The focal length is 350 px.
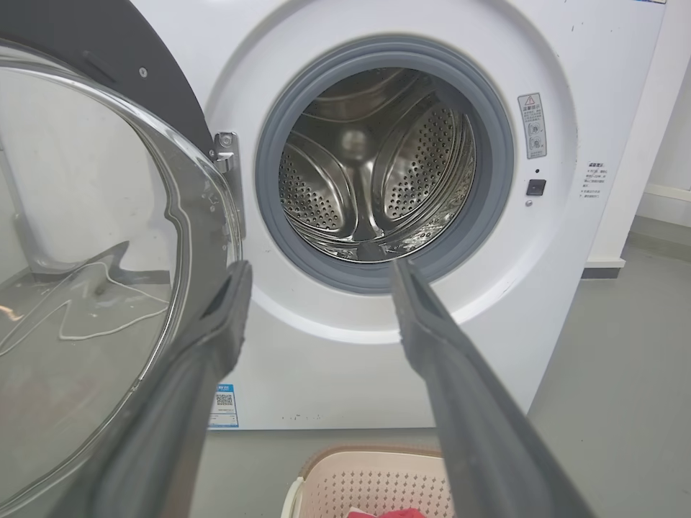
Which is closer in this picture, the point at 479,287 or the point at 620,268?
the point at 479,287

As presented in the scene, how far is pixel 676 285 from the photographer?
4.019 feet

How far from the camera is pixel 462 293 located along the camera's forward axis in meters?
0.557

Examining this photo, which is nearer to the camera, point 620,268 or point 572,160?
point 572,160

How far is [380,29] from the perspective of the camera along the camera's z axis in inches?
15.28

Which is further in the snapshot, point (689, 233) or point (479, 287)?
point (689, 233)

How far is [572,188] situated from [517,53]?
0.186m

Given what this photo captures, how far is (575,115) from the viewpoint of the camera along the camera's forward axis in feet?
1.409

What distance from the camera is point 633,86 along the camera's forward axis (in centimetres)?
41.8

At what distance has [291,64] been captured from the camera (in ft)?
1.315

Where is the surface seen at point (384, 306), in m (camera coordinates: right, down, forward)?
(0.059, 0.072, 0.558)

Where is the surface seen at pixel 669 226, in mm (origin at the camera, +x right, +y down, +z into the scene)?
(1447, -146, 1601)

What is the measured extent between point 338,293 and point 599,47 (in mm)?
445

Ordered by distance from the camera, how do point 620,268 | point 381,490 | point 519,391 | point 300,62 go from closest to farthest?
1. point 300,62
2. point 381,490
3. point 519,391
4. point 620,268

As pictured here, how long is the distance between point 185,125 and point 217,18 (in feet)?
0.430

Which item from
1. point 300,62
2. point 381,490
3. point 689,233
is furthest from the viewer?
point 689,233

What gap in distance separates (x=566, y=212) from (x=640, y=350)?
2.314 ft

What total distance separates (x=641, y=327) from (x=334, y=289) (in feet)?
3.220

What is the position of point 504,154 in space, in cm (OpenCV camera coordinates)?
(20.4, -13.6, 46.3)

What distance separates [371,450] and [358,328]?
0.172m

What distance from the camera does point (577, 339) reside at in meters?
0.971

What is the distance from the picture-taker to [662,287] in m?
1.213

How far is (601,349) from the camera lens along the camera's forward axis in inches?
36.77
